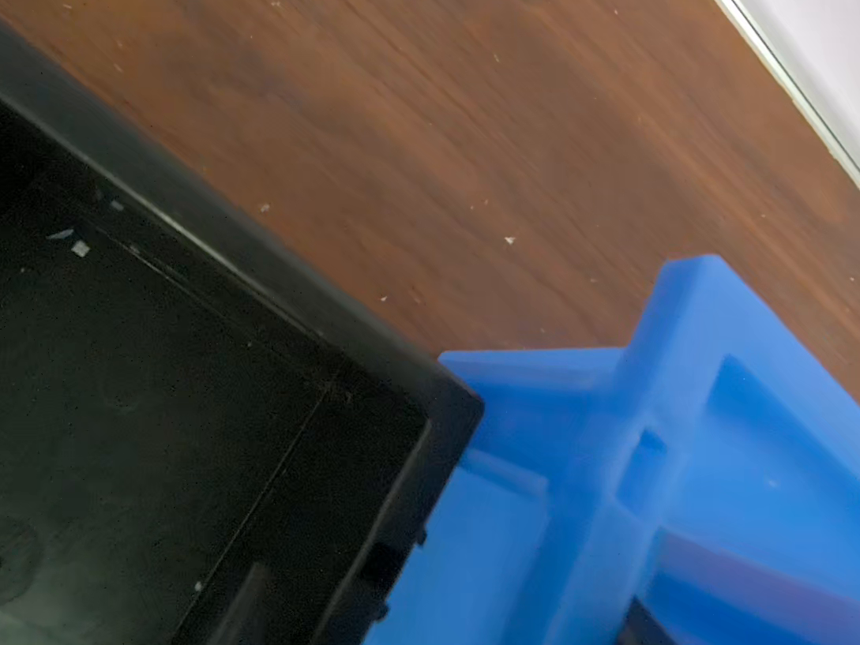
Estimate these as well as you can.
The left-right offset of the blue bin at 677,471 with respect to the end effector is 41 millimeters to the right.
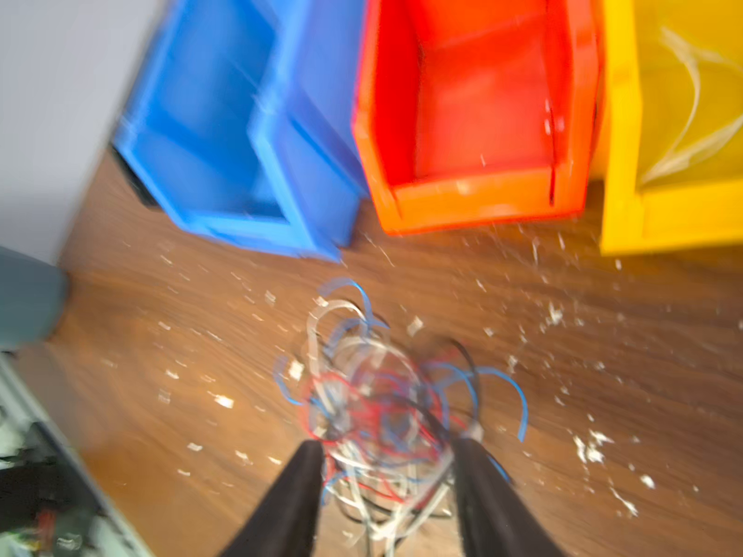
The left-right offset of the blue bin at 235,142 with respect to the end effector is 139 millimeters to the left.
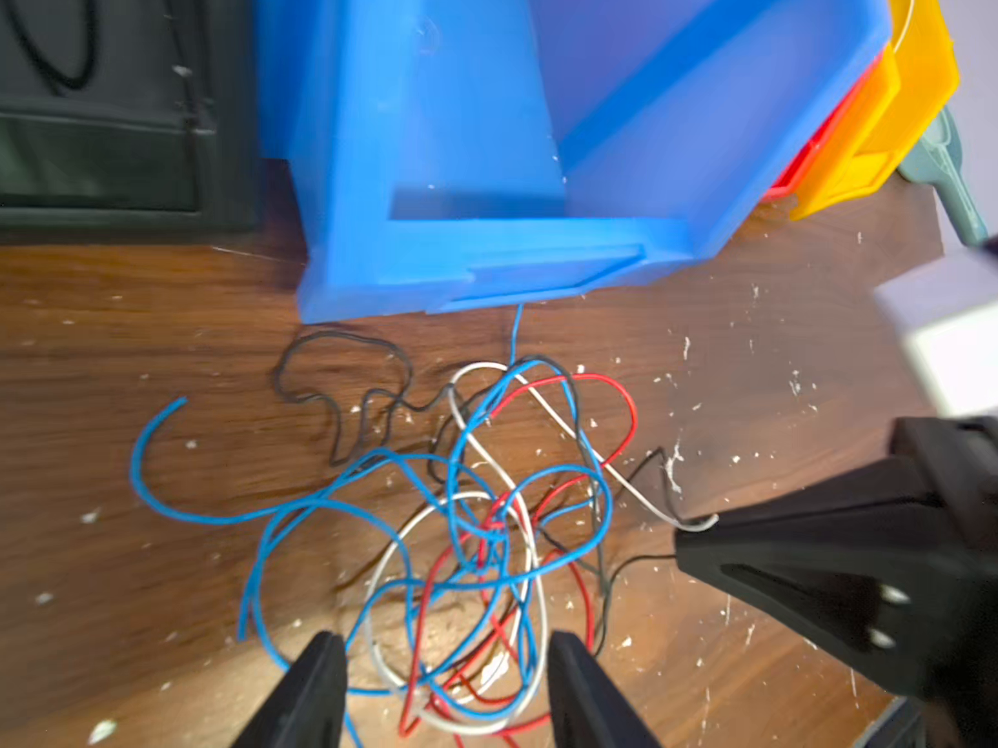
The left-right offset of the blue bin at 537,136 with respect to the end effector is 46 millimeters to the right.
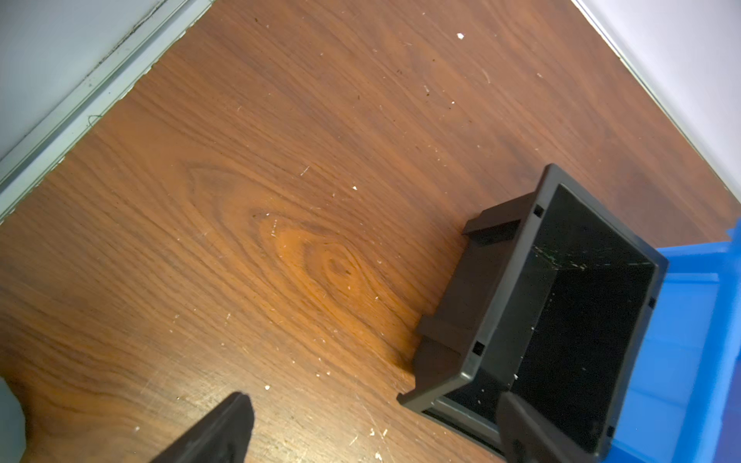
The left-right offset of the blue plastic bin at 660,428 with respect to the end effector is 172 millimeters to the right.
